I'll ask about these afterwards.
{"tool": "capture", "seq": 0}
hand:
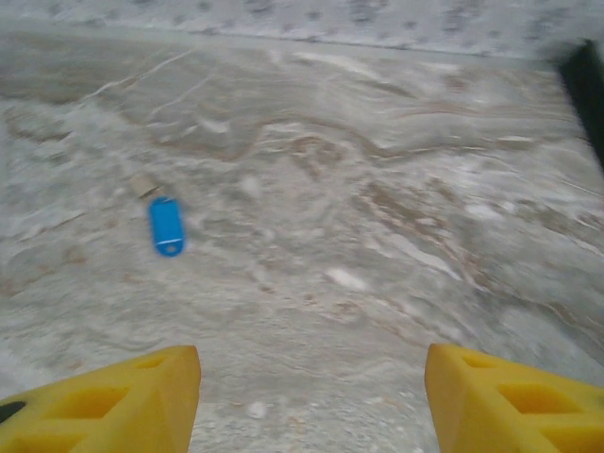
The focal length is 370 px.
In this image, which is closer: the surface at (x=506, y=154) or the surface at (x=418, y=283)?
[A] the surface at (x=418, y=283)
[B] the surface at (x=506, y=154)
[A] the surface at (x=418, y=283)
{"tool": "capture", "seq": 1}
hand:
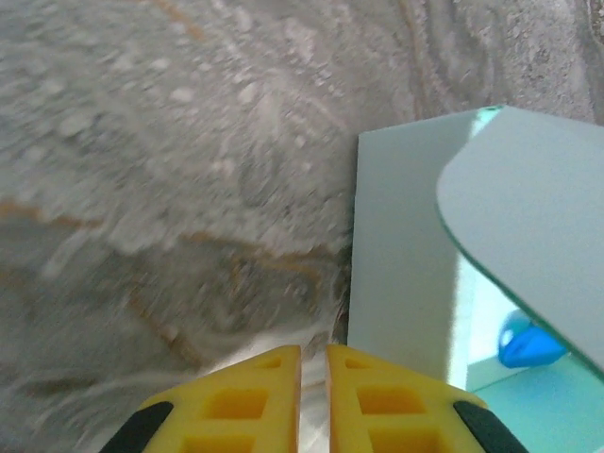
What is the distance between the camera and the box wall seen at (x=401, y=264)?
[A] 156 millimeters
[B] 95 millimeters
[B] 95 millimeters
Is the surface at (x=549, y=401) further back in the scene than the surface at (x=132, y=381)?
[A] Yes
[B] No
[A] Yes
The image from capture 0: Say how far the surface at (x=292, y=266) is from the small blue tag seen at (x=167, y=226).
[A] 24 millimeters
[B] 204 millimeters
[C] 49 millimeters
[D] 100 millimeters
[D] 100 millimeters
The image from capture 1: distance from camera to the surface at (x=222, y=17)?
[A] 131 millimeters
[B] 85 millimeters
[B] 85 millimeters
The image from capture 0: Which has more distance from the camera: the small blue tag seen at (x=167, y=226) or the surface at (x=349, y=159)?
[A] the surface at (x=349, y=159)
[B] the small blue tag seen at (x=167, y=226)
[A] the surface at (x=349, y=159)
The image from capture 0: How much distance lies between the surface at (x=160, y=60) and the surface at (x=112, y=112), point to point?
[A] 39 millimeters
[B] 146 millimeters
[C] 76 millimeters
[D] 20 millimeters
[C] 76 millimeters
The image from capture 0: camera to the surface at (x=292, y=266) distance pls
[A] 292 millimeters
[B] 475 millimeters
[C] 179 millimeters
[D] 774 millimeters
[A] 292 millimeters
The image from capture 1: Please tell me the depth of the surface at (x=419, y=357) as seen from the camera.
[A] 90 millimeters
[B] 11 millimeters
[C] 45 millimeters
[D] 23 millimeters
[A] 90 millimeters
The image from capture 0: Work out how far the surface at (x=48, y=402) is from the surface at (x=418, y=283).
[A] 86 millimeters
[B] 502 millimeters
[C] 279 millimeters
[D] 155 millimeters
[C] 279 millimeters
